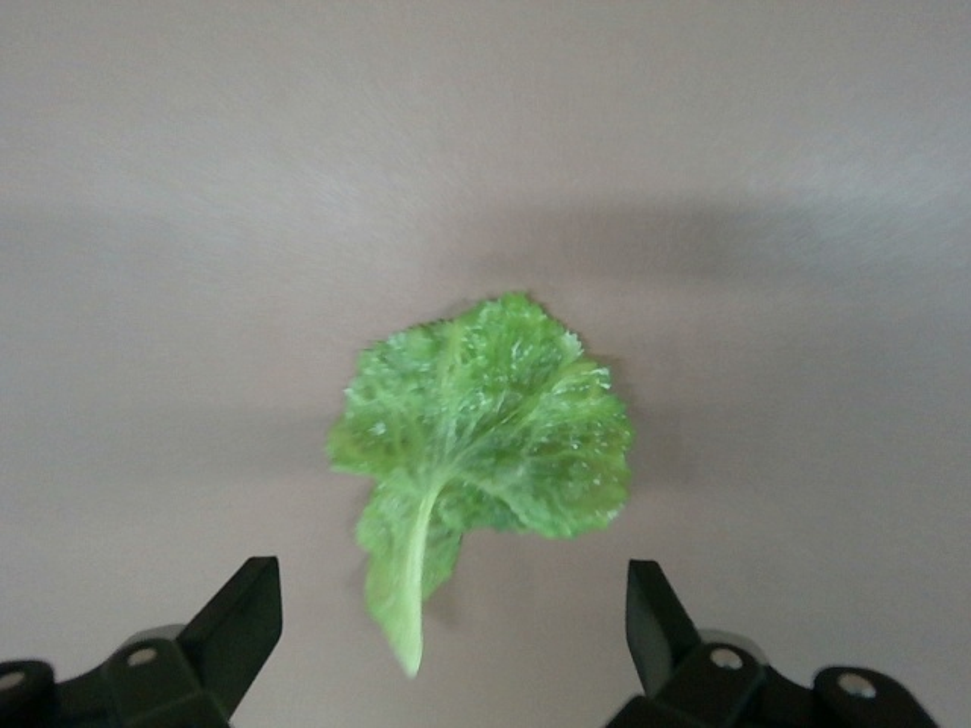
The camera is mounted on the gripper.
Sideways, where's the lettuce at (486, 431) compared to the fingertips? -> 0.008 meters right
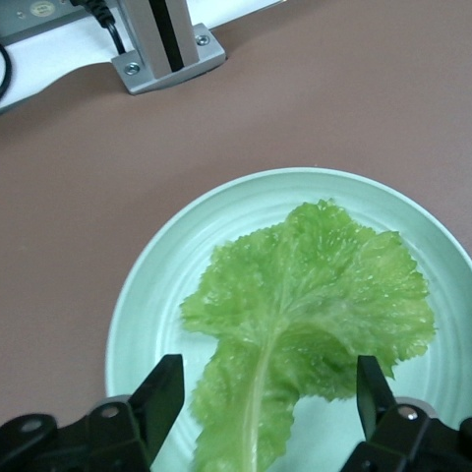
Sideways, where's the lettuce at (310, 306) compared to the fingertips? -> 0.019 meters right
